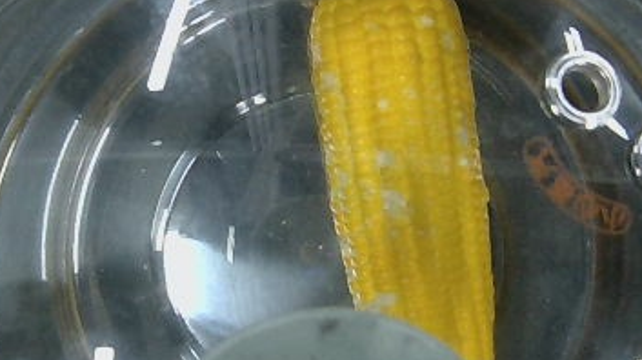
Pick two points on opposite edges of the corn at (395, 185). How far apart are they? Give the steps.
Actual size: about 4.8 cm
Edges: (329, 195), (481, 174)
Size in the image = sqrt((481 - 329)^2 + (195 - 174)^2) = 153 px
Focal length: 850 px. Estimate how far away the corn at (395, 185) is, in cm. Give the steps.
Depth = focal length * actual size / size in the image = 850 * 4.8 / 153 = 26.7 cm
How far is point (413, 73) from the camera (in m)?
0.253
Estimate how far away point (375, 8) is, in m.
0.255
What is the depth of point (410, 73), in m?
0.253
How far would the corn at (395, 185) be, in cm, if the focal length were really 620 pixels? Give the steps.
Depth = focal length * actual size / size in the image = 620 * 4.8 / 153 = 19.5 cm
